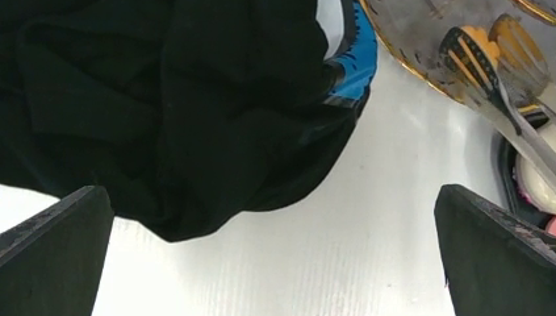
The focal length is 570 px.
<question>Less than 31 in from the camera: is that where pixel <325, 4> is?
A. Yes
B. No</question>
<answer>A.</answer>
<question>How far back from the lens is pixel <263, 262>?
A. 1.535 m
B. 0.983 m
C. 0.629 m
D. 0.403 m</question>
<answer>D.</answer>
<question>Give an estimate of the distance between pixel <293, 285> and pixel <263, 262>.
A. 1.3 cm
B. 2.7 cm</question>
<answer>B.</answer>
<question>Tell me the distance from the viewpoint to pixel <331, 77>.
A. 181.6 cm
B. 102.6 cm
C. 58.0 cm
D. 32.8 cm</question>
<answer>D.</answer>
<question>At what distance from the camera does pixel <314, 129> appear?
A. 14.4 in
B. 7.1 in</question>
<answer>A.</answer>
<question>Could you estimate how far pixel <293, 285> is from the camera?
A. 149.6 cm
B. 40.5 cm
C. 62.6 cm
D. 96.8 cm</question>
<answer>B.</answer>
